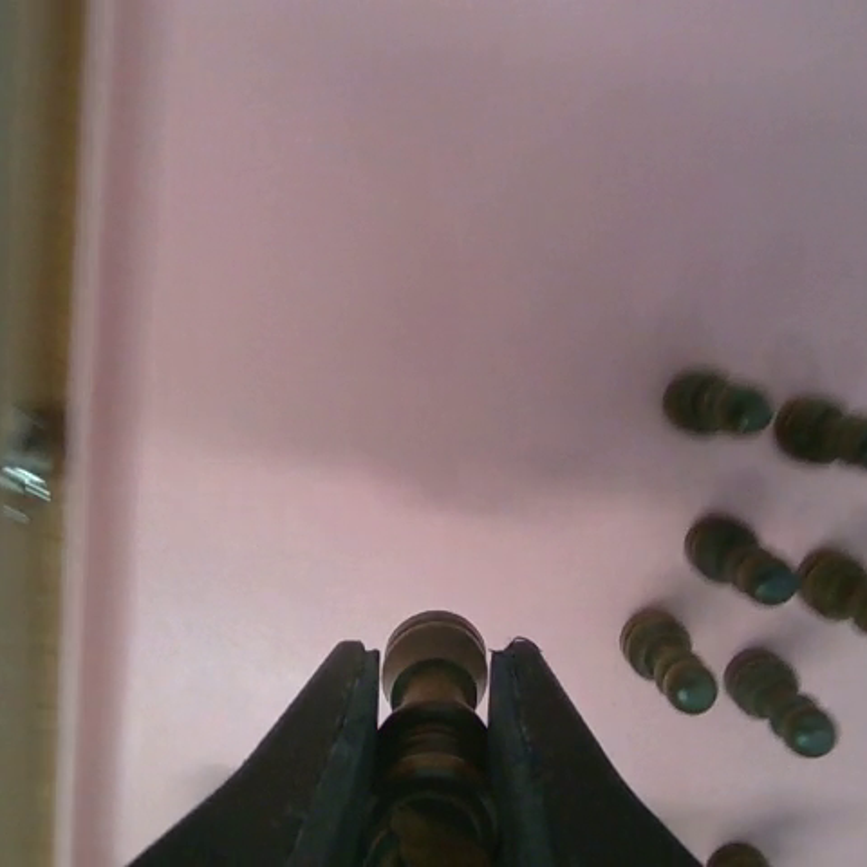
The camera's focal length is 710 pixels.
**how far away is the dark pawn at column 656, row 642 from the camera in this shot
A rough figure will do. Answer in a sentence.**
The z-distance from the camera to the dark pawn at column 656, row 642 is 157 mm.

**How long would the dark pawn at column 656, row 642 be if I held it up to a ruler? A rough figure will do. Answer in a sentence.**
End to end, the dark pawn at column 656, row 642 spans about 26 mm.

